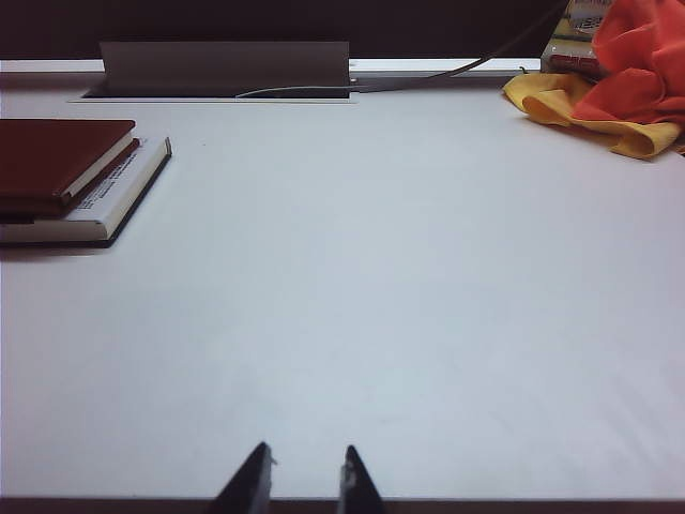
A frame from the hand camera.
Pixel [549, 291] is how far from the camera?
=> 32.4 centimeters
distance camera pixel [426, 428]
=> 23.9 centimeters
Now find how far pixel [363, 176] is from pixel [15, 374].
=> 31.5 centimeters
